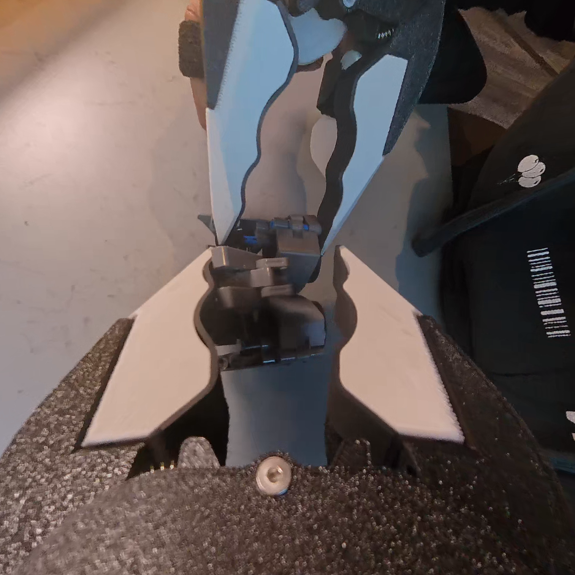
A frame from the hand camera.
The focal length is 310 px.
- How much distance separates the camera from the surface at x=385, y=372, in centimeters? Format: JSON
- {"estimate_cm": 7.7}
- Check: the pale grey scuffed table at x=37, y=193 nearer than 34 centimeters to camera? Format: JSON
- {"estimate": true}
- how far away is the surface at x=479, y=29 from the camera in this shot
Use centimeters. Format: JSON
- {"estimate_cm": 176.7}
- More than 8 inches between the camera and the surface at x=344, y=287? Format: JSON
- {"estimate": false}
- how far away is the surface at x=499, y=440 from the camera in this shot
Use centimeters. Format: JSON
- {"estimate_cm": 6.3}
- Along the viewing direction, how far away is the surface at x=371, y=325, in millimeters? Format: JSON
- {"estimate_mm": 91}
